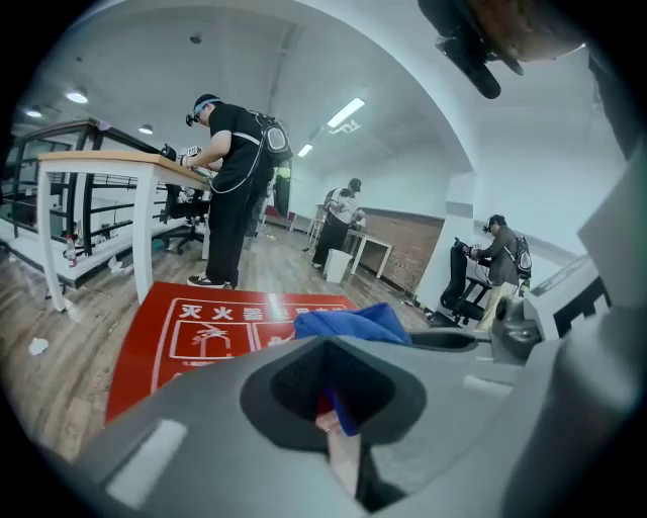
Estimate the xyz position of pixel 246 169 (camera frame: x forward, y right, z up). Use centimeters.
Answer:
(79.6, -47.4, 56.1)

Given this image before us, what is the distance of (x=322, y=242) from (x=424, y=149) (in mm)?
2714

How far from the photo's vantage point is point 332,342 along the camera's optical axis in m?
0.094

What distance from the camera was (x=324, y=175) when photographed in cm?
559.2

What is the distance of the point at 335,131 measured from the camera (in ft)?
9.096

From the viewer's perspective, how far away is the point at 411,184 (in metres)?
2.497

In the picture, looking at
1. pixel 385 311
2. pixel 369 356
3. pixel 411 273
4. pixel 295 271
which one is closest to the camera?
pixel 369 356

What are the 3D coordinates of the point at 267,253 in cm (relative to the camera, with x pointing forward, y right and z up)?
(229.9, -87.6, 11.9)

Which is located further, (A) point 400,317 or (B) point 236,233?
(A) point 400,317

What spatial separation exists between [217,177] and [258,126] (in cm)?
40.8

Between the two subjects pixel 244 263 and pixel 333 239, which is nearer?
pixel 244 263

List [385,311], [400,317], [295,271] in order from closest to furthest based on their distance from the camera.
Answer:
[385,311]
[400,317]
[295,271]

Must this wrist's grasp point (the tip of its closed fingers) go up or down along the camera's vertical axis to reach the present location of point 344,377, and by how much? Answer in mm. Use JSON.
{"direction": "down", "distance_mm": 21}

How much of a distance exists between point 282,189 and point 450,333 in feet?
3.612

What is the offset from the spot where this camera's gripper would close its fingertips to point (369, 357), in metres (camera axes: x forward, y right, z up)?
(-0.039, 0.016, 0.002)

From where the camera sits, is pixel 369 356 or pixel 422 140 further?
pixel 422 140

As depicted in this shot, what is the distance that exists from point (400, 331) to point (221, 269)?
3.821 ft

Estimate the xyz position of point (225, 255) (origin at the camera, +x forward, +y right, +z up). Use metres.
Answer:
(0.961, -0.680, 0.039)

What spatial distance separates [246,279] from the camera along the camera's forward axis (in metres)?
1.332

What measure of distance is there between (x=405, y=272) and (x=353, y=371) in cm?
282.0

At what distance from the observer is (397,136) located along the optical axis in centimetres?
248.5

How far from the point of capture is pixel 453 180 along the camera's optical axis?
64.19 inches

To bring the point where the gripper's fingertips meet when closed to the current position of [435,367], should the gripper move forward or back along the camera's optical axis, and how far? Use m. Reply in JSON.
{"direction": "back", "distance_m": 0.057}

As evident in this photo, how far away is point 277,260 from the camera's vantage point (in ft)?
6.983

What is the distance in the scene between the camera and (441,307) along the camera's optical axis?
173.4 centimetres

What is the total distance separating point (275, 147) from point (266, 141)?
7.1cm

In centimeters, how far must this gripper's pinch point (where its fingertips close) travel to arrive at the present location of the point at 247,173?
103.3
